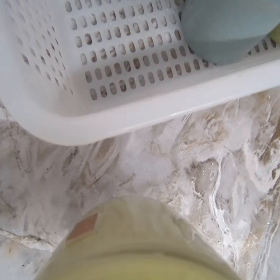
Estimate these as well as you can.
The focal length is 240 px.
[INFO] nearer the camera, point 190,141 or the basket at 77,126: the basket at 77,126
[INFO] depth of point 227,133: 0.25 m
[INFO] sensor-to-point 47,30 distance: 0.19 m
